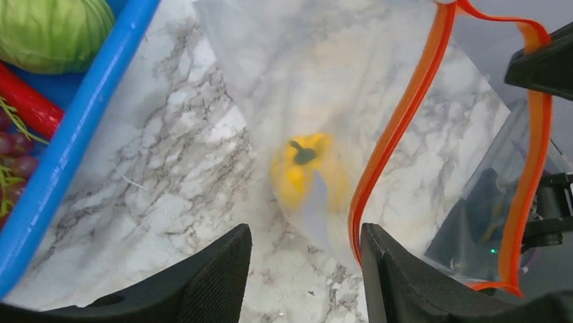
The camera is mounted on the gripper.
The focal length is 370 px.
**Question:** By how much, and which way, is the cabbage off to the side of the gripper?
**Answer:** Left: 19.7 cm.

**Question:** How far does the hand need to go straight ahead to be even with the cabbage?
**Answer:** About 18.1 cm.

